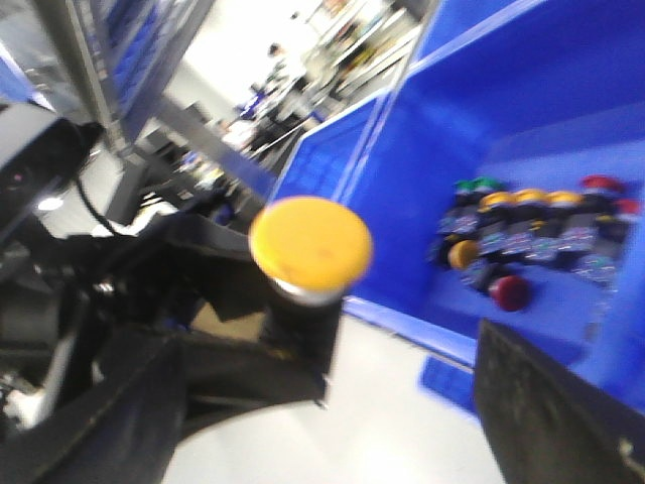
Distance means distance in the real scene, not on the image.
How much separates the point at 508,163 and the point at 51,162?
573mm

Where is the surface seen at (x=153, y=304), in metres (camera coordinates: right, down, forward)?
(-0.068, 0.028, 0.195)

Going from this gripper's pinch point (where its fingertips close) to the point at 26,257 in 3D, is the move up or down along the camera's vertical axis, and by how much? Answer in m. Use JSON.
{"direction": "up", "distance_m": 0.022}

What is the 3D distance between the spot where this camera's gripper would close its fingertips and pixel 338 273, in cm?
3.2

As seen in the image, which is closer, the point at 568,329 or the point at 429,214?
the point at 568,329

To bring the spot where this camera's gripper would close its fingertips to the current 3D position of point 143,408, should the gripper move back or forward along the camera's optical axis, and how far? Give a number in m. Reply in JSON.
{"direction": "back", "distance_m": 0.024}

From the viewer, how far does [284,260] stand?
0.465 feet

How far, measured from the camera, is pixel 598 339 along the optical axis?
23.5 centimetres

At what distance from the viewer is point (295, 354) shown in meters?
0.165

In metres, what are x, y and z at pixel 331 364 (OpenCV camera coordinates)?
(0.002, 0.046, 0.170)

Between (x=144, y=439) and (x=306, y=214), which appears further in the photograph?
(x=306, y=214)

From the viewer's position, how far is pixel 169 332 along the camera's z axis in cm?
18.9

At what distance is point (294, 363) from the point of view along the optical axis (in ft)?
0.530

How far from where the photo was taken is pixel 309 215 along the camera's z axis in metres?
0.153

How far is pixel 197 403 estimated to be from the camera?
0.531ft

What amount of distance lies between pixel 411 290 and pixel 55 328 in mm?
541

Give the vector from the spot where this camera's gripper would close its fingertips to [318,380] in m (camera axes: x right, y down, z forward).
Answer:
(-0.003, 0.018, 0.047)

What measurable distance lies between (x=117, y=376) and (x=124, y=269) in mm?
98

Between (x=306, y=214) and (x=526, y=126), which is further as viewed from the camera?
(x=526, y=126)

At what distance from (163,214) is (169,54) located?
0.945 m

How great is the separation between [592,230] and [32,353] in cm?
43.6

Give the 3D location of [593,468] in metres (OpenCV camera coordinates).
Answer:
(0.038, 0.033, 0.070)

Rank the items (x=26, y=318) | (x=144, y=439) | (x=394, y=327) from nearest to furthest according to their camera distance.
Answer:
(x=144, y=439) < (x=26, y=318) < (x=394, y=327)

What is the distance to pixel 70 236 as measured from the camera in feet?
0.613

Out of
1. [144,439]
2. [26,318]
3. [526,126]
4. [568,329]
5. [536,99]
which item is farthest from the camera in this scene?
[526,126]

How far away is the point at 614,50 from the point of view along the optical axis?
1.517 ft

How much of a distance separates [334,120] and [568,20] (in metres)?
0.551
